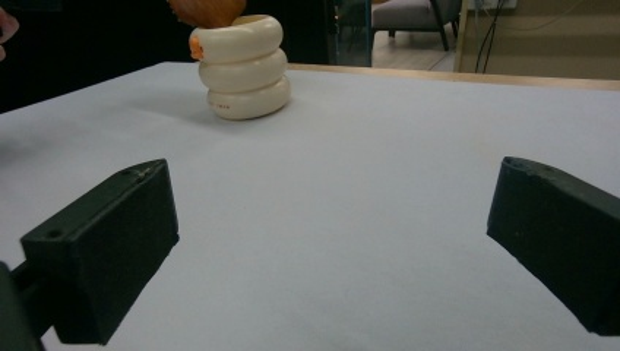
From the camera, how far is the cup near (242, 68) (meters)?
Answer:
0.335 m
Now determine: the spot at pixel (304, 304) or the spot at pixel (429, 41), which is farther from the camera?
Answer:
the spot at pixel (429, 41)
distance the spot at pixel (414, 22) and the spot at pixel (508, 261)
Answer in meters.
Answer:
3.337 m
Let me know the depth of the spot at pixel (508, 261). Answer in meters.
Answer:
0.168 m
